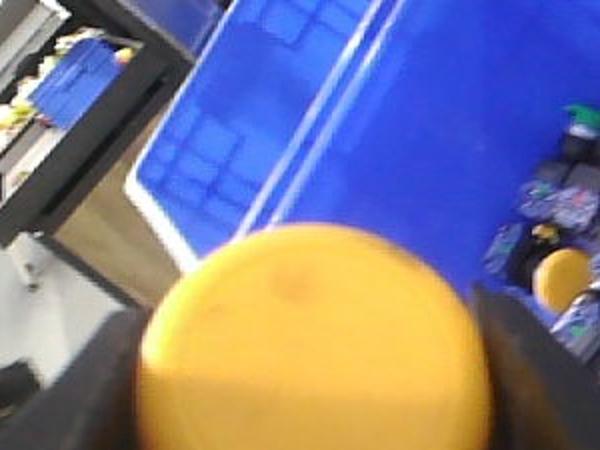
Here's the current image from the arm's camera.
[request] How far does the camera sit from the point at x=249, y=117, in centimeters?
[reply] Roughly 103.7 centimeters.
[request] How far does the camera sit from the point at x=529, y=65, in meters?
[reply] Approximately 0.618 meters.
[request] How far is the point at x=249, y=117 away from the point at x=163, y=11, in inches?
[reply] My estimate is 5.7 inches.
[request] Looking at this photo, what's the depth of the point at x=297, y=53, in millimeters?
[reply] I'd say 1038 millimeters.
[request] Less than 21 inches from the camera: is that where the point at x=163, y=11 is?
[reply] no
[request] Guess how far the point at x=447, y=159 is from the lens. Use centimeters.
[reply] 61.5 centimeters, roughly.
